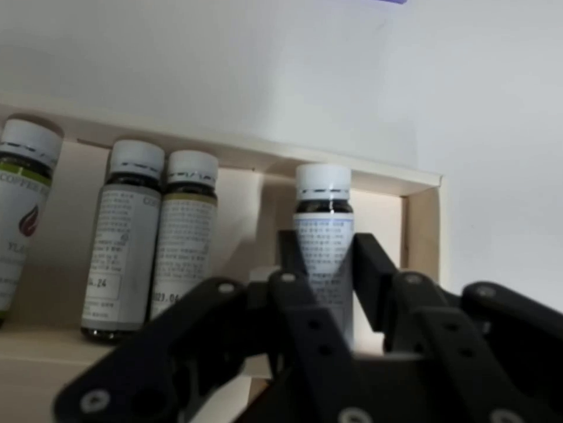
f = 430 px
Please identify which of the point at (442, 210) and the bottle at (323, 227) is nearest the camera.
The bottle at (323, 227) is the nearer one.
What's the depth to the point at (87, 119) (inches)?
The depth is 6.5in.
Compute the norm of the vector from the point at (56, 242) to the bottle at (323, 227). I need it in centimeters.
11.1cm or so.
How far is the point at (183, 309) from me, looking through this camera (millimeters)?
Close to 108mm.
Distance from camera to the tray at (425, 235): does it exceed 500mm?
No
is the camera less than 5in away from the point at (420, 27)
No
